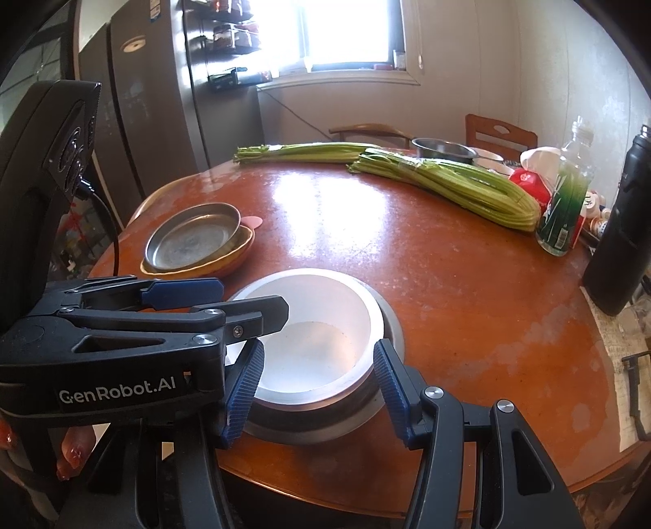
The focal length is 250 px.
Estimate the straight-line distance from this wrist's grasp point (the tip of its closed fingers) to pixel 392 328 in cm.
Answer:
5.9

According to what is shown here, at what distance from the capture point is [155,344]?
57mm

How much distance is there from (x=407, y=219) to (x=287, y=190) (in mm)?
239

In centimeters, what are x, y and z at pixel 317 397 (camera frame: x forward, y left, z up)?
(11.8, 0.2, -6.1)

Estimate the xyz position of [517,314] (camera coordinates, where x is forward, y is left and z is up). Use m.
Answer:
(0.210, -0.214, -0.039)

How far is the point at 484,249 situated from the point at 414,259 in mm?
116

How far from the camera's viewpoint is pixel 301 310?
19.9cm

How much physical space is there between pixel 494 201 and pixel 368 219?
0.21 metres

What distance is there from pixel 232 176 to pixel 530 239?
0.66m

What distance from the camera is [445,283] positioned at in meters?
0.26

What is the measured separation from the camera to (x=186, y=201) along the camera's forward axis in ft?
1.61

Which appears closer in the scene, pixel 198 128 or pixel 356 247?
pixel 356 247

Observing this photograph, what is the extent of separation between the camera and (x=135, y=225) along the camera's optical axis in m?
0.44

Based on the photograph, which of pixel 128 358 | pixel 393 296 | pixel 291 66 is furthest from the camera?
pixel 291 66

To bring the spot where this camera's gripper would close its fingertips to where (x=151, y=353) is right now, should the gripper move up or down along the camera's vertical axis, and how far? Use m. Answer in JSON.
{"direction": "up", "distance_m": 0.018}

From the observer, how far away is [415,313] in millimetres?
229

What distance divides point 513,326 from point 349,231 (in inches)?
9.53

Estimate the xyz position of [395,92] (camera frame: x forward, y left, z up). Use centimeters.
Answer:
(102.5, -39.5, 98.7)

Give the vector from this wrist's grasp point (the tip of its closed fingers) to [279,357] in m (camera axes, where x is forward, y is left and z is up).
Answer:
(0.050, 0.032, -0.022)

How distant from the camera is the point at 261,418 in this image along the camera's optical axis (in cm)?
12.7

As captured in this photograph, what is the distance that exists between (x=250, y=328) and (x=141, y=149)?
4.218ft

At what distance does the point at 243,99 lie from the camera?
103.1 cm

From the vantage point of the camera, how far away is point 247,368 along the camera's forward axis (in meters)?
0.09

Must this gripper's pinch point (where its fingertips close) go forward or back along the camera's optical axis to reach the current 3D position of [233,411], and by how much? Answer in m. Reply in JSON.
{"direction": "back", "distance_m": 0.058}

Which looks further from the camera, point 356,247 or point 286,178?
point 286,178

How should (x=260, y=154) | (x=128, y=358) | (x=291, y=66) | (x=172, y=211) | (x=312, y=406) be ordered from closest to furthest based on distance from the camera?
(x=128, y=358) < (x=312, y=406) < (x=172, y=211) < (x=260, y=154) < (x=291, y=66)

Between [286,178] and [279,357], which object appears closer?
[279,357]
